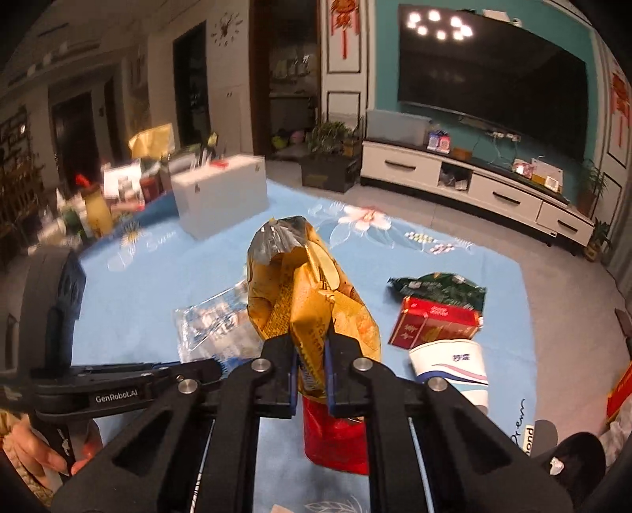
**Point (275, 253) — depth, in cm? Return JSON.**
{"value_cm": 12.6}

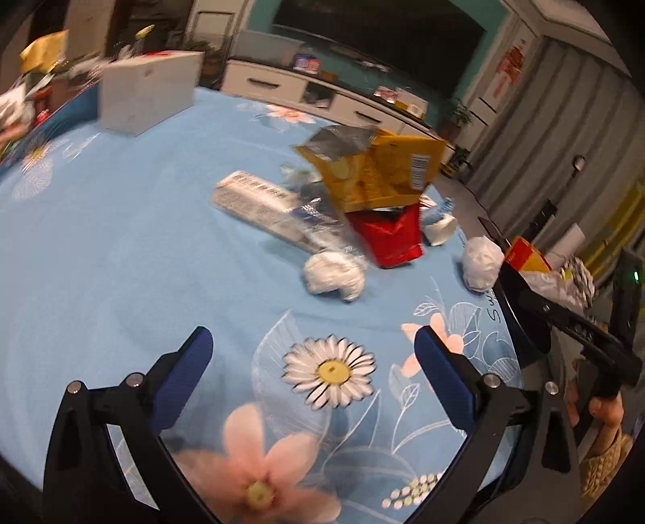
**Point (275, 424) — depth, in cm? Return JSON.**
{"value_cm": 13.1}

